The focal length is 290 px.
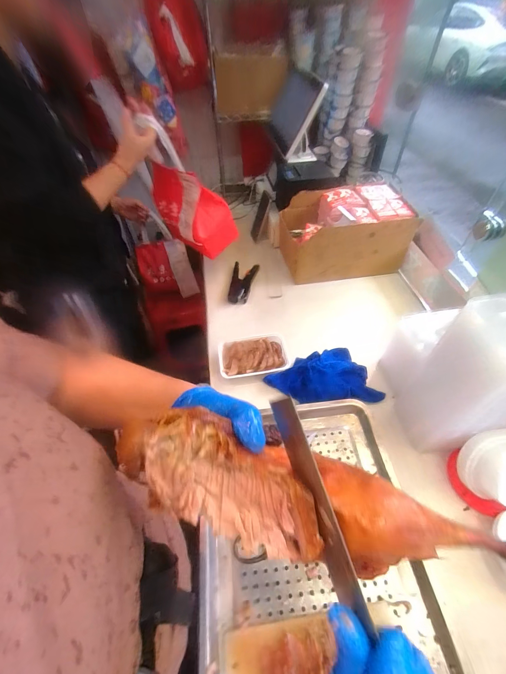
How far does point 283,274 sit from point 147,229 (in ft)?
3.112

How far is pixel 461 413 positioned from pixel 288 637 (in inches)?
15.53

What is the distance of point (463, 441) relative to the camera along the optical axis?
517 mm

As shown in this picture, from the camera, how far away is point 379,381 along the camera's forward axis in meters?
0.670

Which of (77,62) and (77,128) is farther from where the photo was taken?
(77,128)

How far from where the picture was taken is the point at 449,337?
17.44 inches

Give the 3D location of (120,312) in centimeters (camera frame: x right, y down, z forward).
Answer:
(-44.3, -8.1, 96.4)

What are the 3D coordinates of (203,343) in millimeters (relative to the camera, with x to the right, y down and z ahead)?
(-220, 27, 1280)

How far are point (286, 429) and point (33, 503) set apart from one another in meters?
0.175

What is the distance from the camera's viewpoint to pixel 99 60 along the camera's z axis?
86.0 centimetres

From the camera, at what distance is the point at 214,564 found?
446mm

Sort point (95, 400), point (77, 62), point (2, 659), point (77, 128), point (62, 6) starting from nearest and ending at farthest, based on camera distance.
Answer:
1. point (2, 659)
2. point (95, 400)
3. point (62, 6)
4. point (77, 62)
5. point (77, 128)

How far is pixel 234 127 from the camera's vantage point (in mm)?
1065

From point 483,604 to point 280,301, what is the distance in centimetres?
70.8

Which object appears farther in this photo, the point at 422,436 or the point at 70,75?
the point at 70,75

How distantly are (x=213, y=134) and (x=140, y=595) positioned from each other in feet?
4.562

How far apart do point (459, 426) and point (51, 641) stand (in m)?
0.540

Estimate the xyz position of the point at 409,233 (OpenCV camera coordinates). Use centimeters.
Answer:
(42.0, -27.7, 77.2)

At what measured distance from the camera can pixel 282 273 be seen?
0.924m

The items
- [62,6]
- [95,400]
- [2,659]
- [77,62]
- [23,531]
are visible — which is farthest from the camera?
[77,62]

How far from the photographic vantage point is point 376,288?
0.862 meters

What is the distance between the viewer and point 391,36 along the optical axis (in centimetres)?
73.9
